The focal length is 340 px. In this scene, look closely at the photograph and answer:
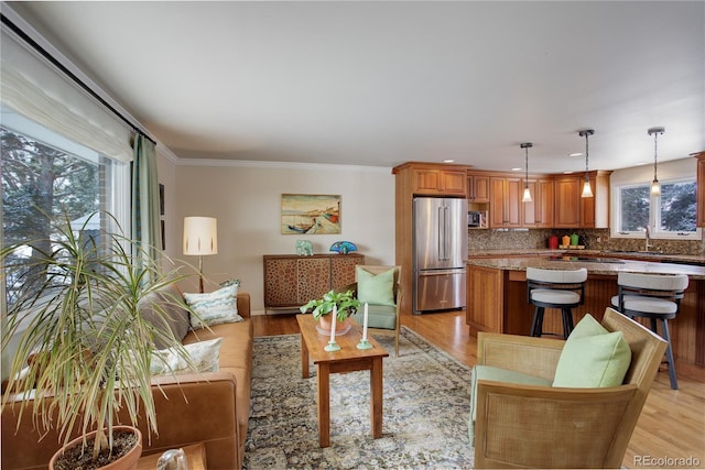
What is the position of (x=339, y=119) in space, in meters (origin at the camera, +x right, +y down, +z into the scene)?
(-0.12, -1.05, 3.11)

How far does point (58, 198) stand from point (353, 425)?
2.41m

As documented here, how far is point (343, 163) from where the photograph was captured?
17.5ft

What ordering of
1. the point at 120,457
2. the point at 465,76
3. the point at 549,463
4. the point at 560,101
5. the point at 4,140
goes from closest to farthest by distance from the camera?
the point at 120,457 < the point at 549,463 < the point at 4,140 < the point at 465,76 < the point at 560,101

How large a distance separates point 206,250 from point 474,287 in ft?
10.2

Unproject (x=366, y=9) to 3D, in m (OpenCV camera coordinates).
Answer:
(0.06, -1.00, 1.52)

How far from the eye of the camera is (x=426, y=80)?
2.27 metres

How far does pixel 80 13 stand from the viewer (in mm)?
1545

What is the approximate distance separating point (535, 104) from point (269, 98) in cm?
209

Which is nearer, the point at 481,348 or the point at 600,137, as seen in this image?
the point at 481,348

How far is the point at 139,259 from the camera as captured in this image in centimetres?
123

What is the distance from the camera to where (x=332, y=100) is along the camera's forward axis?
2648mm

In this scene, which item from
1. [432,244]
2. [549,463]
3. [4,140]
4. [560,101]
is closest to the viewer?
[549,463]

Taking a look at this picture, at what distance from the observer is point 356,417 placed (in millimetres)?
2332

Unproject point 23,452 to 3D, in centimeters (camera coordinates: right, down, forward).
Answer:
(-122, 81, 127)

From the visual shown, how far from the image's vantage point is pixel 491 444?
1.42 m

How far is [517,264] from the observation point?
3629mm

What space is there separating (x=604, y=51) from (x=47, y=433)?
10.2ft

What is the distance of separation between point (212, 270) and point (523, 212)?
216 inches

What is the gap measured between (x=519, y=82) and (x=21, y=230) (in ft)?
10.2

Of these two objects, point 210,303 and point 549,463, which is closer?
point 549,463

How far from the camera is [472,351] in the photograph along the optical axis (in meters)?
3.57

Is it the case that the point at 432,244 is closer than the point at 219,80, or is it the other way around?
the point at 219,80
